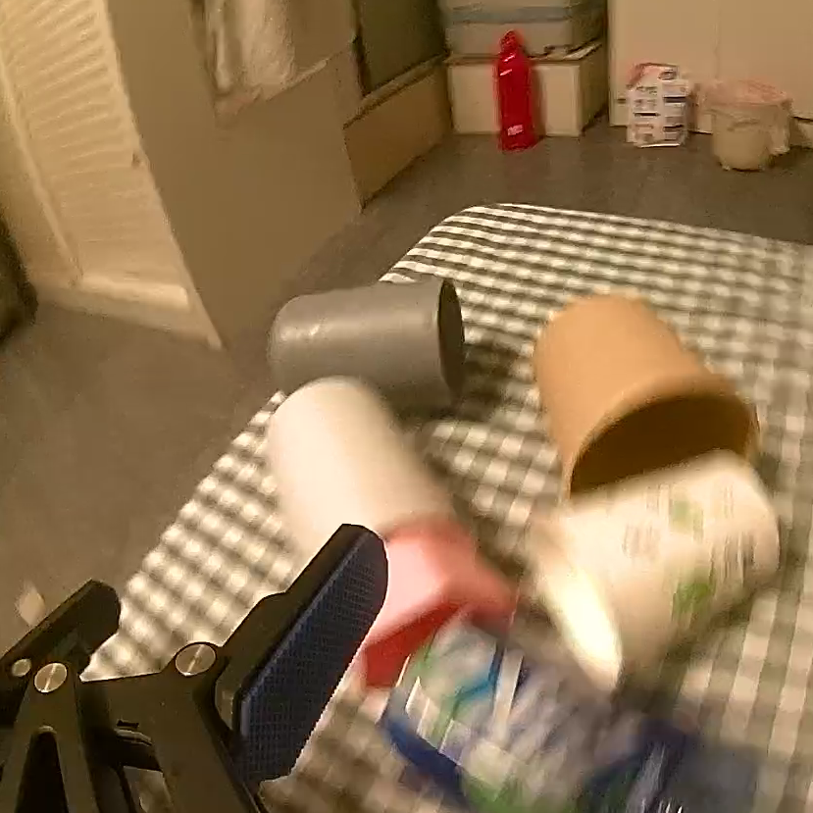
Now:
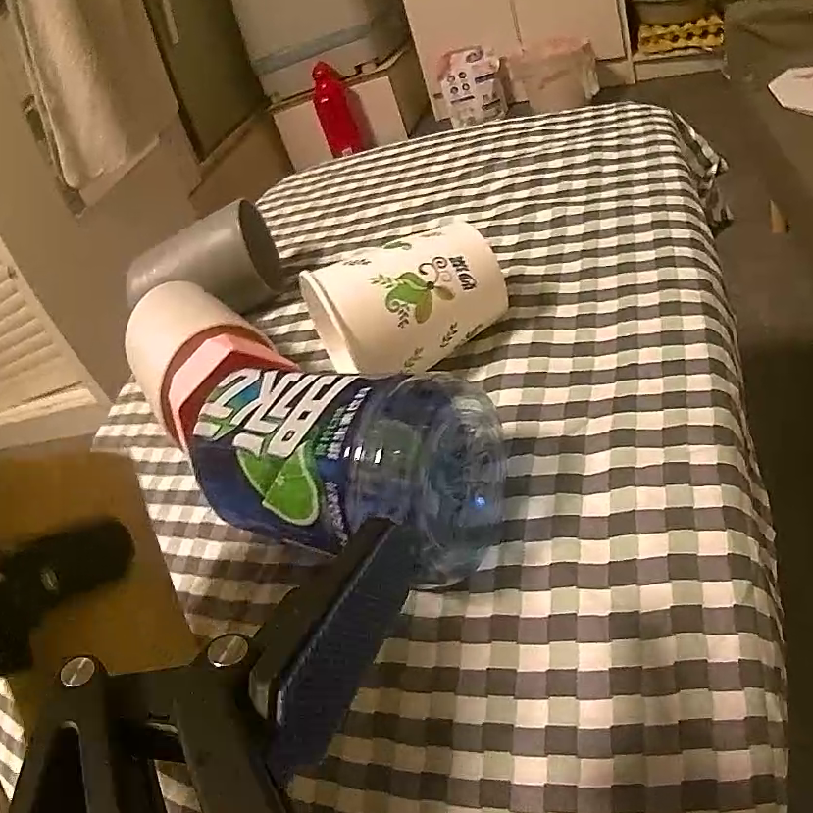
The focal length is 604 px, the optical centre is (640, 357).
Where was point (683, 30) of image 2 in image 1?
out of view
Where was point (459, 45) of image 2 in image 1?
[657, 59]
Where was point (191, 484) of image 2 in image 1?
hidden
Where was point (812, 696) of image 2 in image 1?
out of view
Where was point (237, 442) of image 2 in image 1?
[469, 752]
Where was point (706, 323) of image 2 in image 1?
out of view
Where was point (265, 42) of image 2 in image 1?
out of view
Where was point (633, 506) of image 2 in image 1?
out of view
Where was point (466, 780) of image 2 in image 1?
out of view
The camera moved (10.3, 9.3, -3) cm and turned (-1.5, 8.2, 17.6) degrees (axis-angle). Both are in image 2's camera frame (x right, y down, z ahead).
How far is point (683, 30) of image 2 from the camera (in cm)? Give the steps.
Same point in image 1: out of view, so can't triangulate
Depth by eye ≈ 181.9 cm
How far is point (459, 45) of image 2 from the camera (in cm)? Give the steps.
Same point in image 1: (657, 59)
Lens distortion: too large to triangulate
Depth by eye ≈ 172.7 cm
